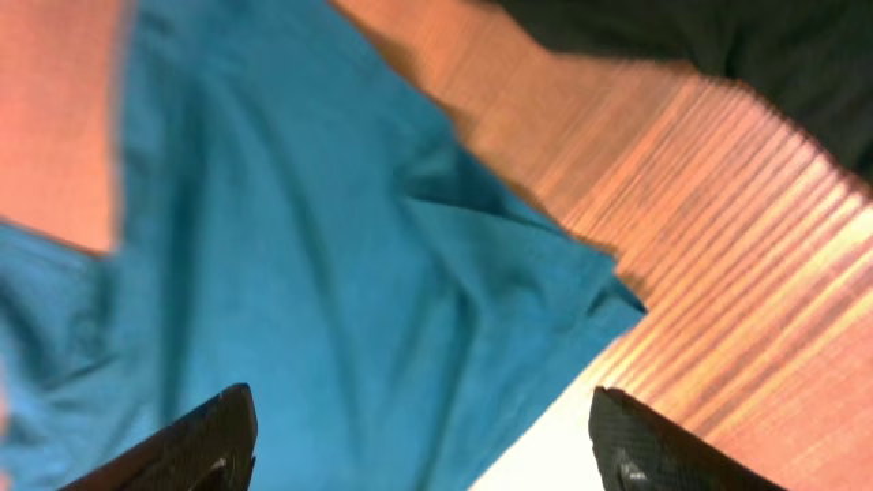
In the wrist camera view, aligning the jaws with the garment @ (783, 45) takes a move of 16.7 cm to the right and 7.0 cm up.
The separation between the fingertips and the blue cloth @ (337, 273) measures 24.9 cm.
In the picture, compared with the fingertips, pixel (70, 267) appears higher.
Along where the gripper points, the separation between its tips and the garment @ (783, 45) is 16.0 cm.
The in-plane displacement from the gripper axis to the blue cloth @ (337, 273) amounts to 7.3 cm to the left and 8.7 cm down.
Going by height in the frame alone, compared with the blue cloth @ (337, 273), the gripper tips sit lower.
